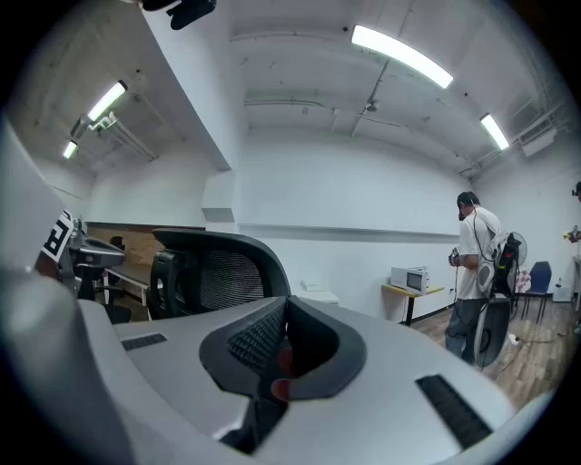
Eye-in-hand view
### 300 cm: is the spot at pixel x=297, y=113 farther than that from the camera?
No

### 380 cm: is the spot at pixel x=413, y=193 farther than that from the camera?
No

### 120 cm: is the spot at pixel x=206, y=227 farther than that from the camera?
Yes

### 90 cm: is the spot at pixel x=270, y=153 farther than that from the camera?
Yes

### 80 cm: is the spot at pixel x=379, y=158 farther than that from the camera?
Yes

### 300 cm: is the spot at pixel x=312, y=285 farther than that from the camera?
No

### I want to know how far the spot at pixel x=233, y=144 is from the camera. Give it in centimeters.
The depth is 154 cm.

### Give the 3D distance separating the spot at pixel x=312, y=285 and the spot at pixel x=233, y=144. Give it in centimeters.
Around 206 cm, point to point.

